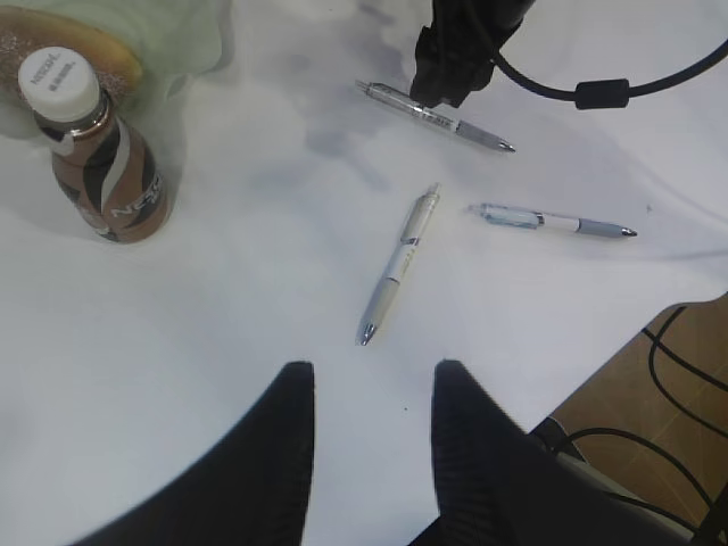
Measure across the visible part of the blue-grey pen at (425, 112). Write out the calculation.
Actual size ≈ 14.7 cm
Edges: (356, 81), (510, 152)
Size in pixels = sqrt((510 - 356)^2 + (152 - 81)^2) = 170 px
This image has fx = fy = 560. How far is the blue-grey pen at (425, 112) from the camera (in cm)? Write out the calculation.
Depth = focal length * actual size / size in pixels = 560 * 14.7 / 170 = 48.4 cm
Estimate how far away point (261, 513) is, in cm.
6.8
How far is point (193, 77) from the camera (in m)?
0.458
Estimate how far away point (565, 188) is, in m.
0.491
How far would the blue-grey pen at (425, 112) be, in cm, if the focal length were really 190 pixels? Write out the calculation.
Depth = focal length * actual size / size in pixels = 190 * 14.7 / 170 = 16.4 cm
